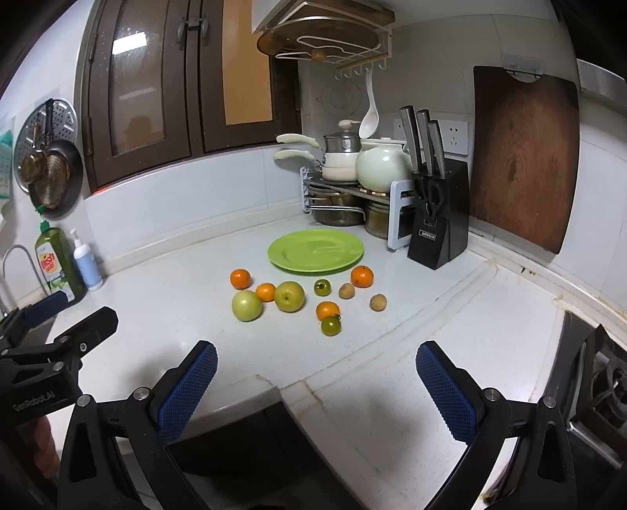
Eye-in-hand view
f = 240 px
closer: the orange at pixel (327, 310) or the spot at pixel (194, 432): the spot at pixel (194, 432)
3D distance between the orange at pixel (327, 310) and the spot at pixel (379, 89): 70 centimeters
the spot at pixel (220, 201) distance from lens: 68 centimeters
the spot at pixel (379, 89) depth value: 60 centimeters
